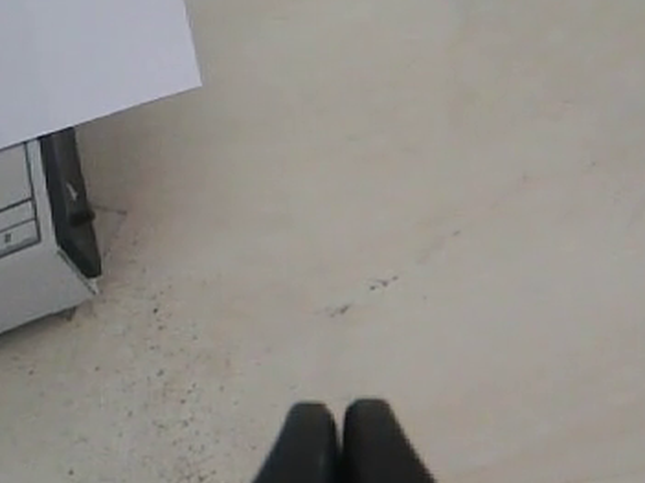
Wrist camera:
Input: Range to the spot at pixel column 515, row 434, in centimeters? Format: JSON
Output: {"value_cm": 24.5}
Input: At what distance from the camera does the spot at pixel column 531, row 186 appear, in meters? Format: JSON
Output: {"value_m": 0.287}
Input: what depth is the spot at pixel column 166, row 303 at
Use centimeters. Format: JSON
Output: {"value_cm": 29.5}
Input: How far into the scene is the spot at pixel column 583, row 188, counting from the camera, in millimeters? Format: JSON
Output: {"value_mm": 282}
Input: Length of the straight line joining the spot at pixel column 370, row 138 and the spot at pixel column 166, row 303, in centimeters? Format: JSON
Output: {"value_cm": 8.9}
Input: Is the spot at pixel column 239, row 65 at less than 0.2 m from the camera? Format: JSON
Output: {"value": false}
